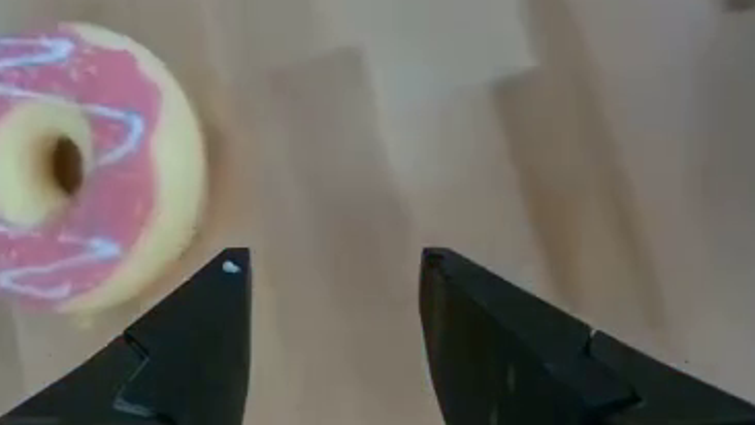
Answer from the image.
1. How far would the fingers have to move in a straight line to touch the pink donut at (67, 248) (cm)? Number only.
9.9
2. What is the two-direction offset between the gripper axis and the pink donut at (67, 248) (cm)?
left by 6.9; down by 2.7
